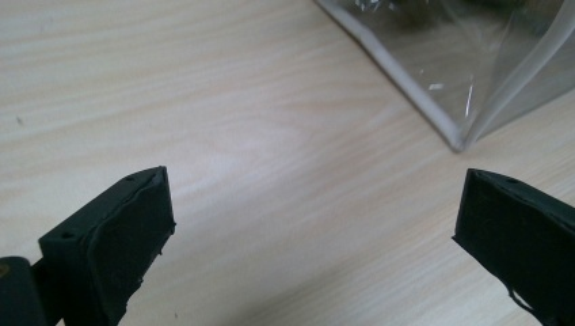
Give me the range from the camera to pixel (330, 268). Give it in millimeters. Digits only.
142

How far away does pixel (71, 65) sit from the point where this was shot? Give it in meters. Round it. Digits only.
0.18

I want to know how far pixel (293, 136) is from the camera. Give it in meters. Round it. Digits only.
0.18

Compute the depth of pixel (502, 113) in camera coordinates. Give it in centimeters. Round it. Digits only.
20

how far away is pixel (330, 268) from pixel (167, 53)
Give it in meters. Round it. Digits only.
0.17

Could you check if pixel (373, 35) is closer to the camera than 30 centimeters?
yep

